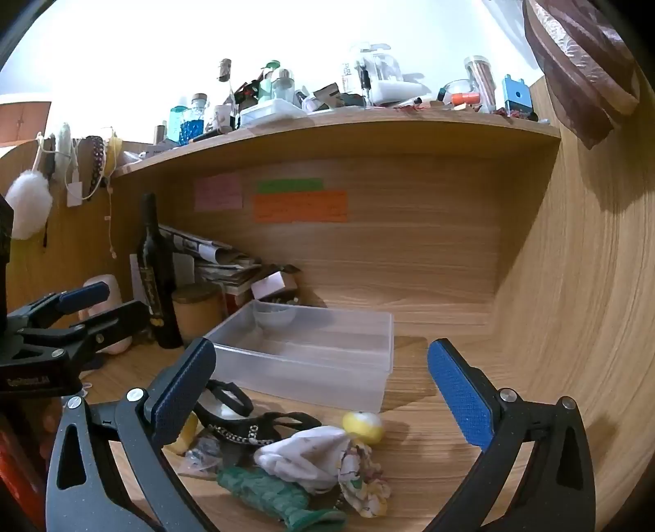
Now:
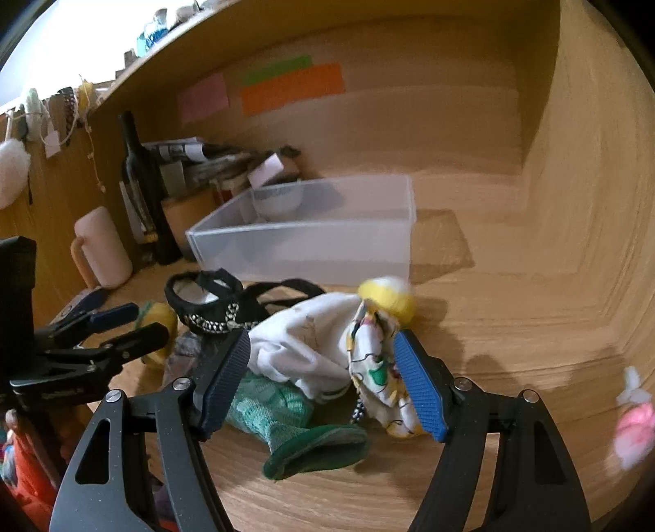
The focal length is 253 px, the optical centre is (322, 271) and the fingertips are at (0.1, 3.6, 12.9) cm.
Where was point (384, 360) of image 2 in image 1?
[360, 475]
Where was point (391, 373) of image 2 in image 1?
[365, 482]
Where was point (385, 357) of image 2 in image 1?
[361, 473]
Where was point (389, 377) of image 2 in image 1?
[363, 484]
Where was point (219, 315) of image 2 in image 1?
[242, 432]
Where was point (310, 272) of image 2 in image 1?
[300, 390]
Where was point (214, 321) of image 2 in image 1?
[238, 435]
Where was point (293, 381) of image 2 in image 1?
[298, 482]
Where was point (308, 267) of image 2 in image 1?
[298, 385]
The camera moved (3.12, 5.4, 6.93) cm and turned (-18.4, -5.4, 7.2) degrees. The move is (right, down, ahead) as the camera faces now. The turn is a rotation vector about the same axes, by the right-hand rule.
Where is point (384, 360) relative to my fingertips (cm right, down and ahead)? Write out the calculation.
Match in image 1: (360, 475)
Lens distortion: too large to triangulate
Estimated depth ≈ 11.4 cm
Right of the camera ≈ 3.0 cm
Down from the camera ≈ 4.3 cm
Offset = (right, down, depth) - fingertips = (3.0, 4.3, 11.4) - (0.1, 3.6, 12.9) = (2.9, 0.7, -1.5) cm
Between the fingers? maybe
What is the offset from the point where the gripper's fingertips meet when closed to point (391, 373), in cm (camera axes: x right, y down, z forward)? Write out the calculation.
Match in image 1: (365, 482)
Lens distortion: too large to triangulate
Estimated depth ≈ 11.2 cm
Right of the camera ≈ 3.4 cm
Down from the camera ≈ 4.9 cm
Offset = (right, down, depth) - fingertips = (3.4, 4.9, 11.2) - (0.1, 3.6, 12.9) = (3.3, 1.3, -1.7) cm
Between the fingers? maybe
